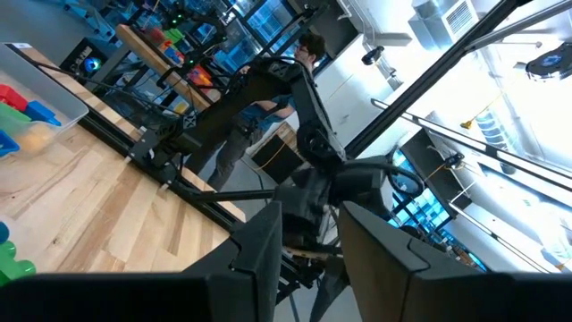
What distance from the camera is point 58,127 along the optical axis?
47.2cm

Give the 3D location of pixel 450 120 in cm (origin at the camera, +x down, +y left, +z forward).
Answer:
(-55.0, -205.0, 363.7)

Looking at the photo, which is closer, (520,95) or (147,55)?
(147,55)

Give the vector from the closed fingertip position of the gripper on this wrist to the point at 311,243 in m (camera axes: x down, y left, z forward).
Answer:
(0.078, -0.019, 0.242)

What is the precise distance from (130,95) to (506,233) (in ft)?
17.597

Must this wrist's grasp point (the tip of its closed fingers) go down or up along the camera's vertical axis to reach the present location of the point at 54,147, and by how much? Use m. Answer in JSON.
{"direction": "up", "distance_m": 0.050}

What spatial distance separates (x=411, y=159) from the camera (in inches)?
176.35

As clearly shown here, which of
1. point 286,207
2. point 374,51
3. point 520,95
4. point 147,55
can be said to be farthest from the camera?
point 374,51

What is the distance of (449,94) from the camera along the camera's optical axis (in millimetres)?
3567

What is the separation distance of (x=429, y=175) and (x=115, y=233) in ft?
15.688

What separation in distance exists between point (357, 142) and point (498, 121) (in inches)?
131.00

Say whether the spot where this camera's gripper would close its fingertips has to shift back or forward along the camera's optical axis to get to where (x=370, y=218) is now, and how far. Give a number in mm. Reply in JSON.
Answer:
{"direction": "back", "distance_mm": 21}

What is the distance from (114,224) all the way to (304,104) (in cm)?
39.5

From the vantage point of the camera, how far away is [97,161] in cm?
59.7

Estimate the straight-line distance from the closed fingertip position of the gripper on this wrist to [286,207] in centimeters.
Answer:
22.5

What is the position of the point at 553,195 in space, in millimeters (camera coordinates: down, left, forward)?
(372, -3133, 3374)

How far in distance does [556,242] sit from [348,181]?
5.107 meters

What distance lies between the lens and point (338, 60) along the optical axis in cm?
447.1

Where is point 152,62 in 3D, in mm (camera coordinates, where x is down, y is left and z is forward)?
(-611, 814, 1730)

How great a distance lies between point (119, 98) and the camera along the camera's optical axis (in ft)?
8.026

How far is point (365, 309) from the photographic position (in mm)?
82

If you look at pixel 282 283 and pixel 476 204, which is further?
pixel 476 204

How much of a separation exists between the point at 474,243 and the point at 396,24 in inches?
137.57

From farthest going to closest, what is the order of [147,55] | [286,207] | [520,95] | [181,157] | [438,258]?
[520,95] → [147,55] → [181,157] → [286,207] → [438,258]

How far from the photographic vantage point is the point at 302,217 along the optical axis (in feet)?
1.074

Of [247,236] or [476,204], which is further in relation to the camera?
[476,204]

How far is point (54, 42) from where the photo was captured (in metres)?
2.683
